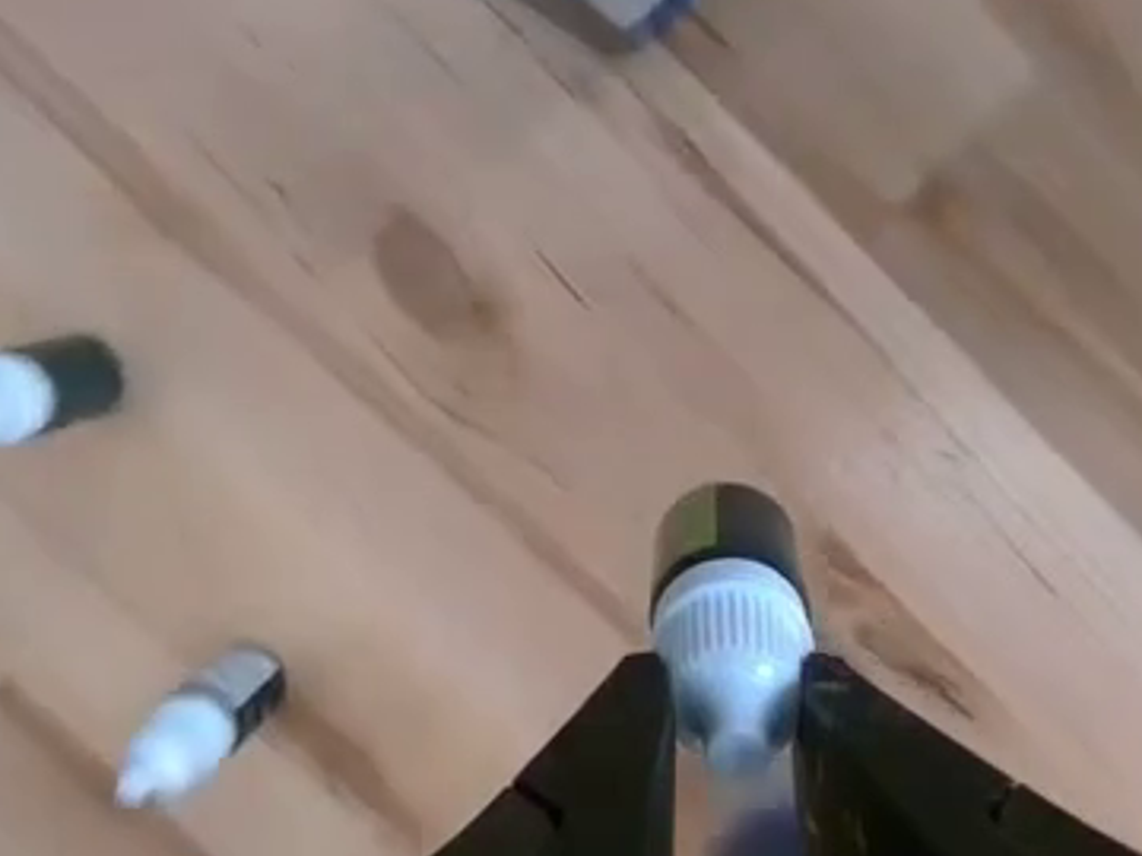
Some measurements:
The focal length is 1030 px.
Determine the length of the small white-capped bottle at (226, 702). Approx. 4.9 centimetres
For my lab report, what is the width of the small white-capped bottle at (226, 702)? Approx. 1.8 centimetres
